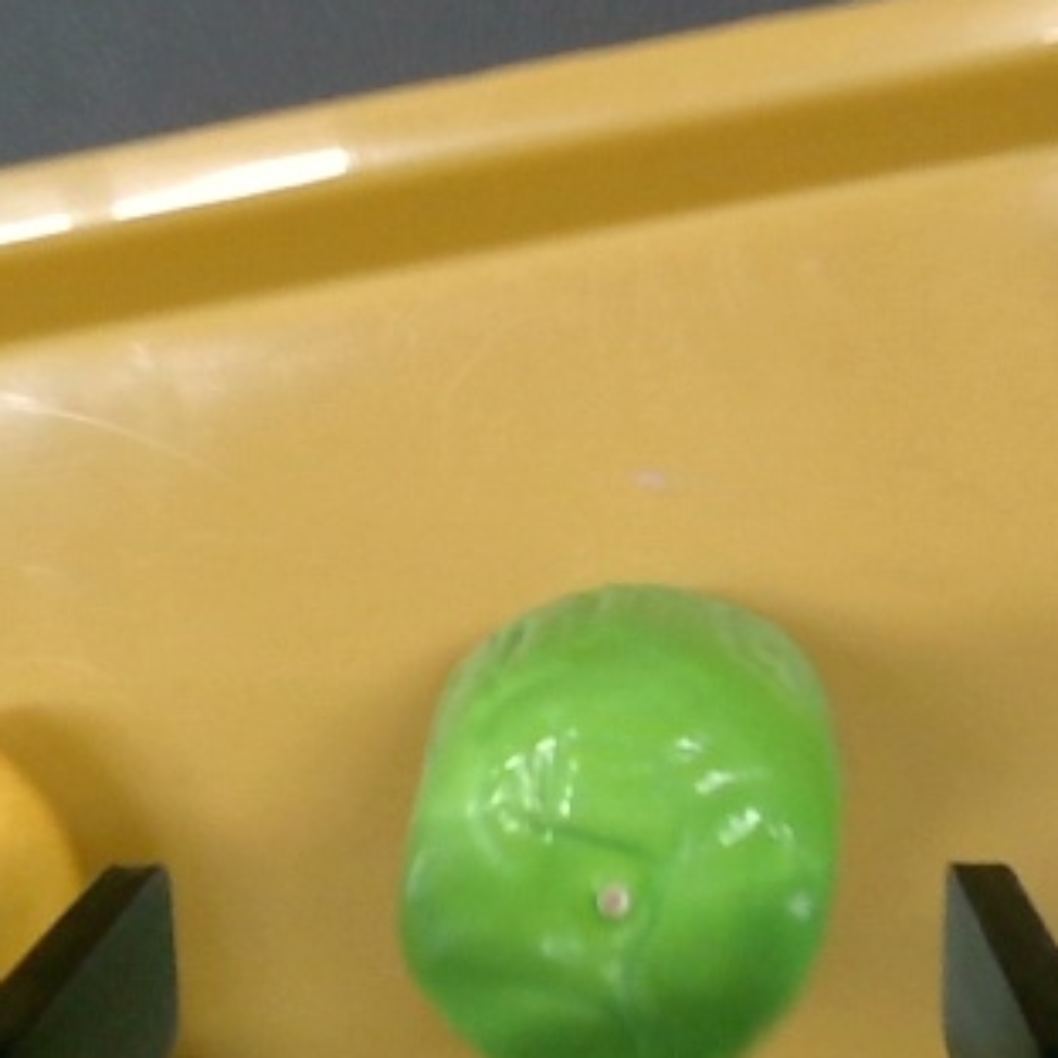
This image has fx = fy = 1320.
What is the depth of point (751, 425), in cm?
24.0
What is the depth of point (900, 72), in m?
0.22
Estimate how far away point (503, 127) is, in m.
0.22
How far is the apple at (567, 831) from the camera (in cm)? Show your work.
Actual size ~ 5.8 cm
Edges: (417, 804), (834, 879)
Size in pixels = sqrt((834 - 417)**2 + (879 - 804)**2) = 424 px
Depth = focal length * actual size / size in pixels = 1320 * 5.8 / 424 = 18.1 cm
